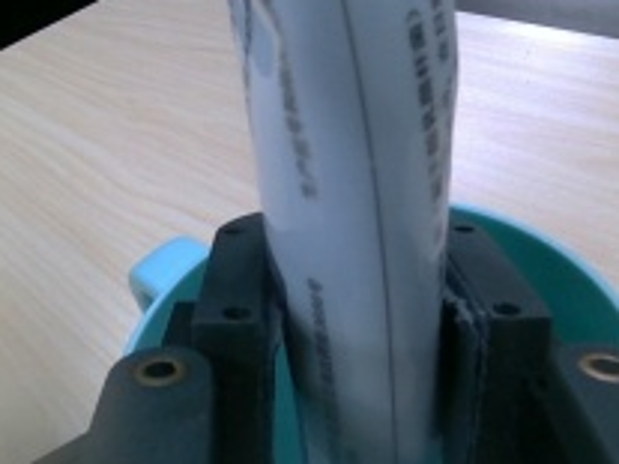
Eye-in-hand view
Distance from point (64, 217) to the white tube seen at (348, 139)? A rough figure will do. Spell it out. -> twenty-nine centimetres
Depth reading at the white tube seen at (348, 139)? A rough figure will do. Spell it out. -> six centimetres
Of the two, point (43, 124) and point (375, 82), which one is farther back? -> point (43, 124)
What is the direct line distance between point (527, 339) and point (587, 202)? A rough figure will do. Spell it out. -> twenty-two centimetres
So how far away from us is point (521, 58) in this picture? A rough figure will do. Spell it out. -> thirty-six centimetres
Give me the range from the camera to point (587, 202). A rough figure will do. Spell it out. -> twenty-seven centimetres
